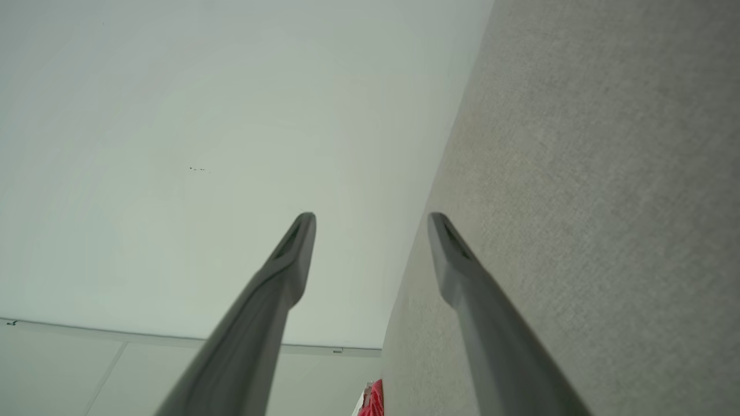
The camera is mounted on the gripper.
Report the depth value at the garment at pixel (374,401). around 0.618 meters
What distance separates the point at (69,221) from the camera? around 0.731 meters
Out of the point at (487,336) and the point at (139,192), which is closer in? the point at (487,336)
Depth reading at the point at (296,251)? around 0.090 meters
